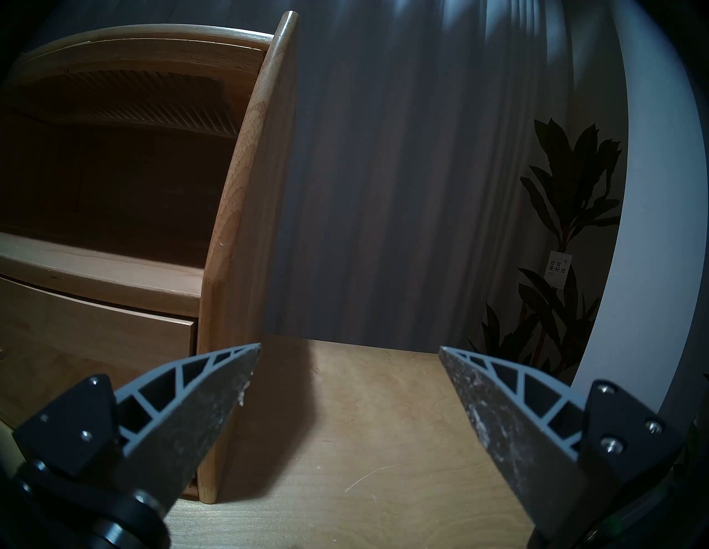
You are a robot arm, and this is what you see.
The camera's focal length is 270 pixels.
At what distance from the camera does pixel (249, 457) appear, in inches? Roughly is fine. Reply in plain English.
The estimated depth of pixel (249, 457) from the camera is 9 inches.
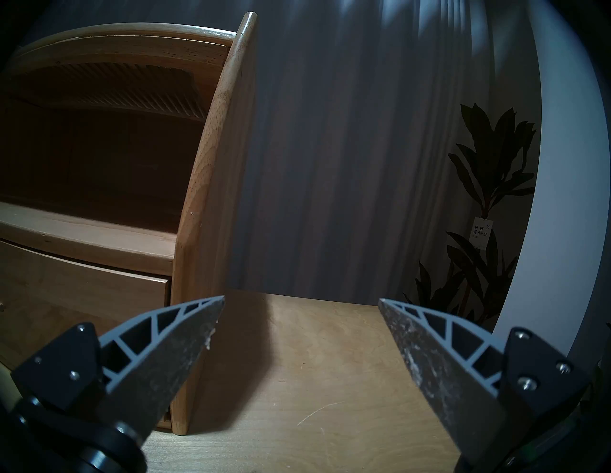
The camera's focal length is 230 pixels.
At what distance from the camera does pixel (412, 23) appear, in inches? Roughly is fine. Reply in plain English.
The estimated depth of pixel (412, 23) from the camera is 39 inches.
